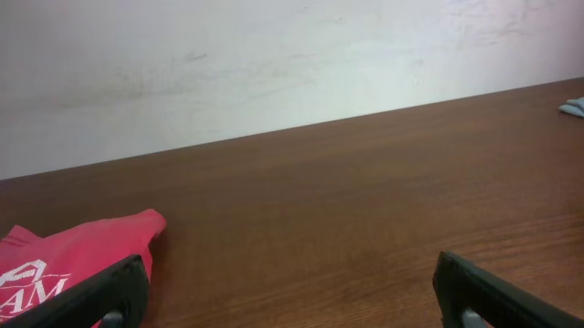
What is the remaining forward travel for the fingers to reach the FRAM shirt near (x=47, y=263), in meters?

0.147 meters.

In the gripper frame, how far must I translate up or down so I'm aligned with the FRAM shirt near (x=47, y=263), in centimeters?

Down by 14.4 centimeters.

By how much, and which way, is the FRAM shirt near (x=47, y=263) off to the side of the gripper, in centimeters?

Left by 24.3 centimeters.

